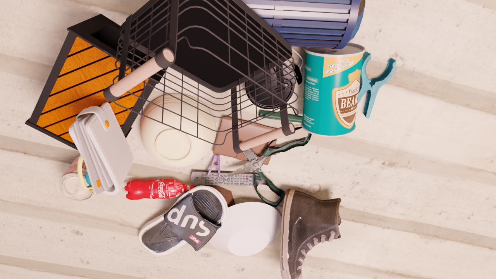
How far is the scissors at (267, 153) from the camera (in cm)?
74.0
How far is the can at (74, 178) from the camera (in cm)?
71.2
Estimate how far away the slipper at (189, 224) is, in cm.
76.0
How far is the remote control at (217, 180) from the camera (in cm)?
76.1
